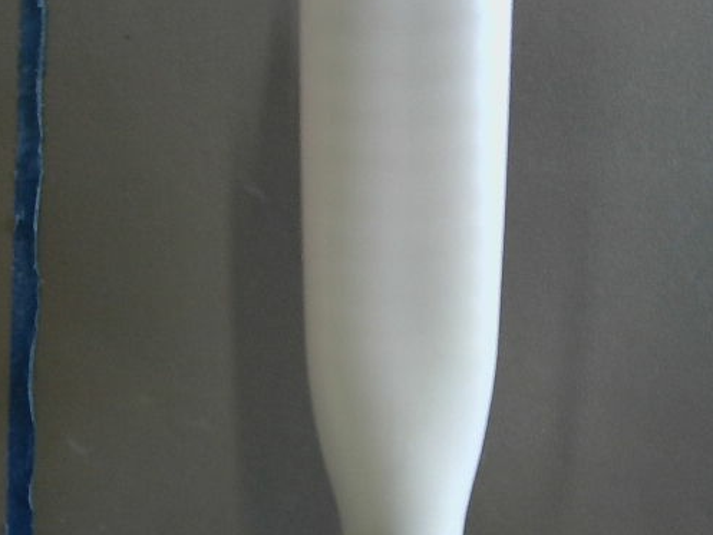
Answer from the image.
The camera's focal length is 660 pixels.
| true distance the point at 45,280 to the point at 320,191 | 14 centimetres |
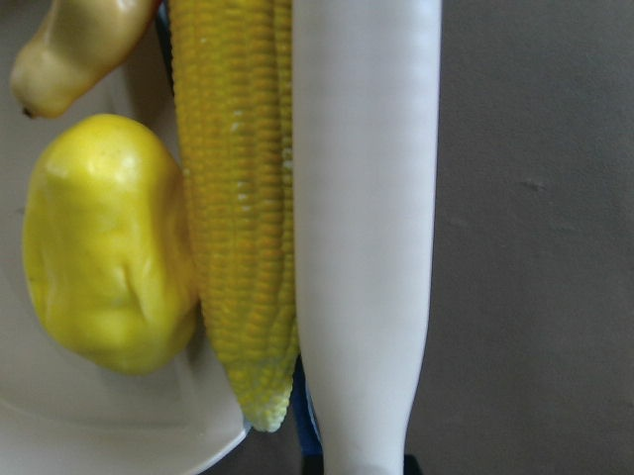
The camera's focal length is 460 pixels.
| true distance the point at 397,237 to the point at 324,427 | 5 centimetres |
